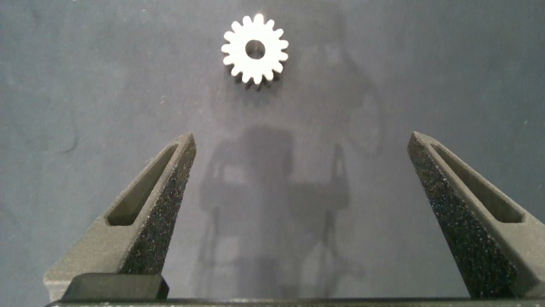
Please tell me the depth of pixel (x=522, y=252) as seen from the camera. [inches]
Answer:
2.7 inches
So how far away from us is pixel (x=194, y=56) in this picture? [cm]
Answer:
23.2 centimetres
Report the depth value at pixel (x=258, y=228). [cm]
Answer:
24.7 centimetres
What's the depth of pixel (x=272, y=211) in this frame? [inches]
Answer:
9.7 inches
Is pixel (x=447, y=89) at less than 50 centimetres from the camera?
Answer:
yes
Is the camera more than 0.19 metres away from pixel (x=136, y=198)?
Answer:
no
